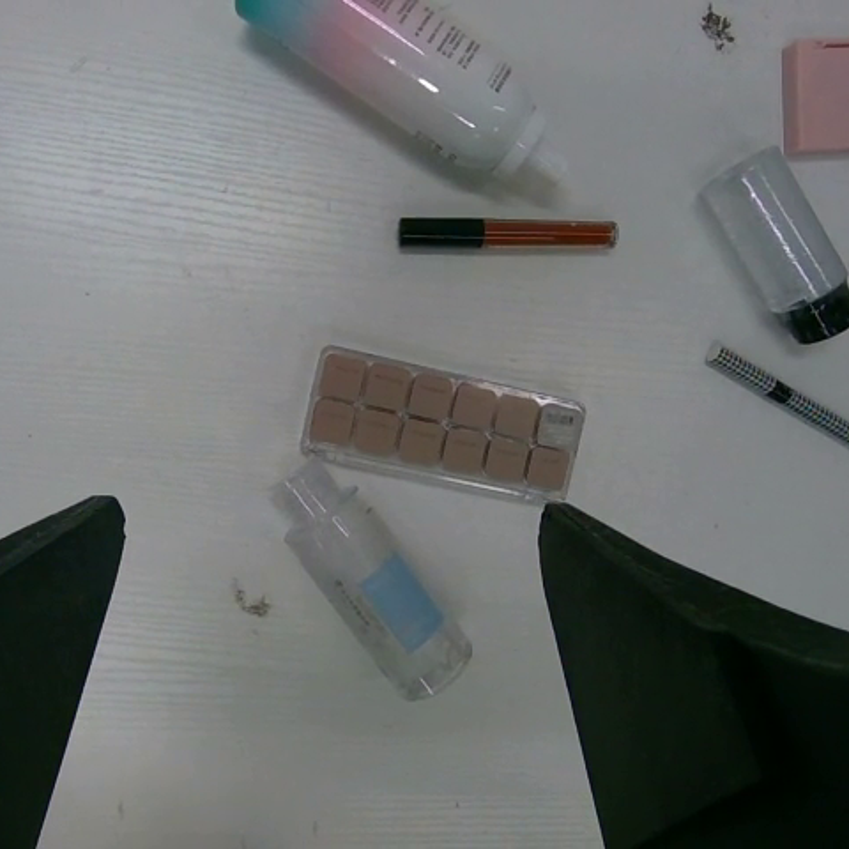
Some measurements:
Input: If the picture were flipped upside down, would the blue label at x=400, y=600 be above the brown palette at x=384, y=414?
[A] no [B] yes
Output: [B]
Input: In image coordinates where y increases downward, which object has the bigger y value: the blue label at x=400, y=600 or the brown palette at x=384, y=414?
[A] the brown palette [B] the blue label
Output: [B]
